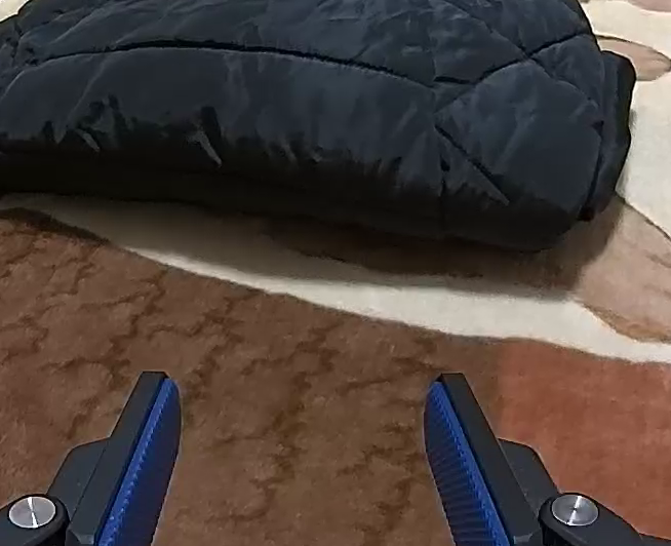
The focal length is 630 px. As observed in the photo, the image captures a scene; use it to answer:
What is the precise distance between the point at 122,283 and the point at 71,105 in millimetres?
123

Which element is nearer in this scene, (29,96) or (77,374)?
(77,374)

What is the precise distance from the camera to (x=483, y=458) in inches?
3.77

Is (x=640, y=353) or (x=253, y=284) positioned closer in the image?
(x=640, y=353)

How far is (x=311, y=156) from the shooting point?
34.3 cm

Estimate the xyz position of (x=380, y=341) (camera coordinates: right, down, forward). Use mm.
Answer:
(25, 37, 346)

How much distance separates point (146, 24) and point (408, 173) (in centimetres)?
21.2

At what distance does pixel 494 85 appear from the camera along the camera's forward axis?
35.4cm

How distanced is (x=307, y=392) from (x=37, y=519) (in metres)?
0.251

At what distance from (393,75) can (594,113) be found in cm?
12.5

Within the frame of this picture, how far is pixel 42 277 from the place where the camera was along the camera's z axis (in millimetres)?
389

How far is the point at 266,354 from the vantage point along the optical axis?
1.127ft

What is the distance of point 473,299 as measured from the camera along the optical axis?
363 millimetres

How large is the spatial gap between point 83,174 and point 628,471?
0.369m

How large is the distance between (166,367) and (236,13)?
22.2 cm

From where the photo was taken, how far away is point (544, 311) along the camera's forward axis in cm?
35.3

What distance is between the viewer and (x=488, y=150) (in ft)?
1.108

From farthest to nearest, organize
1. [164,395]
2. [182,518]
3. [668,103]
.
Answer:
1. [668,103]
2. [182,518]
3. [164,395]

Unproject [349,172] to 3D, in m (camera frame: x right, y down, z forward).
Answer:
(0.008, -0.055, 0.344)

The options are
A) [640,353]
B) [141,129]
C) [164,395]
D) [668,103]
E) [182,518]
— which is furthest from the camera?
[668,103]

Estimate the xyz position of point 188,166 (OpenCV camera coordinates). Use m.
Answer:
(-0.087, -0.063, 0.364)

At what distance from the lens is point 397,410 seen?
0.311 metres

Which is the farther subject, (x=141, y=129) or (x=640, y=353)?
(x=141, y=129)
